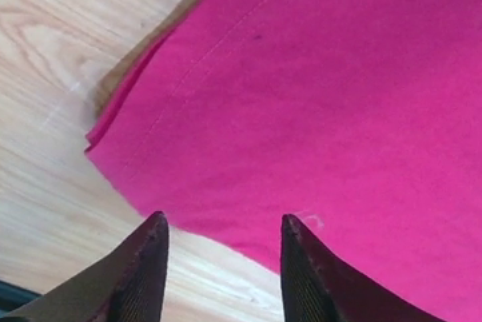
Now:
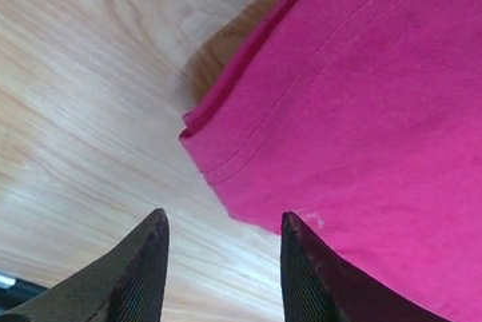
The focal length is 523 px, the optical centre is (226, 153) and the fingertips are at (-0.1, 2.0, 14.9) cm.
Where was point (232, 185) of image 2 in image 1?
[132, 188]
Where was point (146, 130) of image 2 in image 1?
[63, 145]
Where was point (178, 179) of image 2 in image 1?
[94, 184]
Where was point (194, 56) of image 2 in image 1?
[92, 91]
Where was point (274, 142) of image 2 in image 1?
[158, 155]
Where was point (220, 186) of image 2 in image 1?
[123, 189]
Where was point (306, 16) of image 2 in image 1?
[164, 63]
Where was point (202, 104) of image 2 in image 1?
[97, 126]
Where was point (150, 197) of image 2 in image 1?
[76, 199]
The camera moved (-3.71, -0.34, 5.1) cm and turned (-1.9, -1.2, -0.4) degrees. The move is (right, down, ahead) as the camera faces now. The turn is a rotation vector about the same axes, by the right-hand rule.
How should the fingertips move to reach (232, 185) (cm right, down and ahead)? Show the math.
Match in image 1: (132, 188)
Lens distortion: small
With the camera's turn undone = (132, 188) rotated by (1.9, 1.2, 0.4) degrees = (143, 170)
Parallax in x = 143 - 232 = -89 px
Pixels from centre = 143 - 226 = -83 px
Depth = (focal length * move right - pixels from centre * move ahead) / parallax = (523 * (-3.71) - (-83) * 5.1) / (-89) = (-1940.33 - (-423.3)) / (-89) = -1517.03 / (-89) = 17.0 cm
Right of the camera = (x - centre x) * depth / focal length = (232 - 226) * 17.0 / 523 = 0.2 cm
Down from the camera = (y - centre y) * depth / focal length = (185 - 153) * 17.0 / 523 = 1.0 cm
From the fingertips = (right, down, depth) - fingertips = (0.2, 1.0, 17.0) - (-0.1, 2.0, 14.9) = (0.3, -1.0, 2.1) cm
Would the fingertips close on that exact spot? no
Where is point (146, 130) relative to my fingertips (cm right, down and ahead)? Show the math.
Match in image 1: (63, 145)
Lens distortion: small
With the camera's turn undone = (63, 145) rotated by (1.9, 1.2, 0.4) degrees = (75, 127)
Parallax in x = 75 - 146 = -71 px
Pixels from centre = 75 - 226 = -151 px
Depth = (focal length * move right - pixels from centre * move ahead) / parallax = (523 * (-3.71) - (-151) * 5.1) / (-71) = (-1940.33 - (-770.1)) / (-71) = -1170.23 / (-71) = 16.5 cm
Right of the camera = (x - centre x) * depth / focal length = (146 - 226) * 16.5 / 523 = -2.5 cm
Down from the camera = (y - centre y) * depth / focal length = (130 - 153) * 16.5 / 523 = -0.7 cm
From the fingertips = (right, down, depth) - fingertips = (-2.5, -0.7, 16.5) - (-0.1, 2.0, 14.9) = (-2.4, -2.7, 1.6) cm
Would the fingertips close on that exact spot? no
